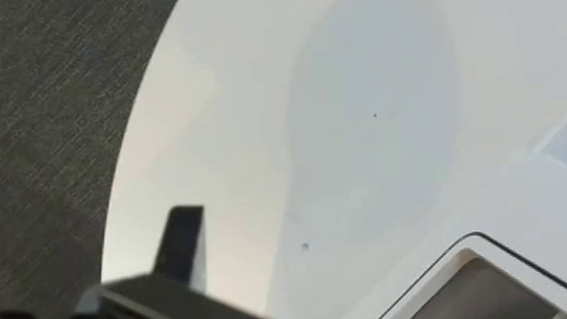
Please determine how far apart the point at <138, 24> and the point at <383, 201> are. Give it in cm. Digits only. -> 78.4
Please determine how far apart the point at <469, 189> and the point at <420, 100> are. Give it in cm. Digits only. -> 7.7
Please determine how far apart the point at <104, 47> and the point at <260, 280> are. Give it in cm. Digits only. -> 77.5
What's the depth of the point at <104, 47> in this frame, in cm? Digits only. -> 123.8
